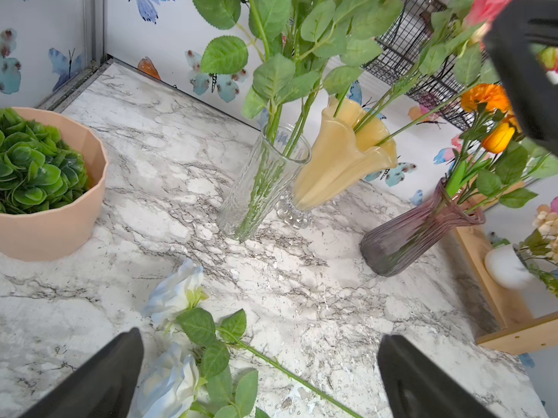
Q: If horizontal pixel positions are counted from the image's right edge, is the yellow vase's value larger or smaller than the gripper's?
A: smaller
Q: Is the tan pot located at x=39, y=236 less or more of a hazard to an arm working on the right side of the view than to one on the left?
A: less
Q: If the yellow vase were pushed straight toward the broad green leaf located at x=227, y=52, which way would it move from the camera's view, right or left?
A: left
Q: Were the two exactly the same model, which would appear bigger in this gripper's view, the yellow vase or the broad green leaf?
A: the broad green leaf
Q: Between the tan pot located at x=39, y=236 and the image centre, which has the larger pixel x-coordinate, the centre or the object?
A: the centre
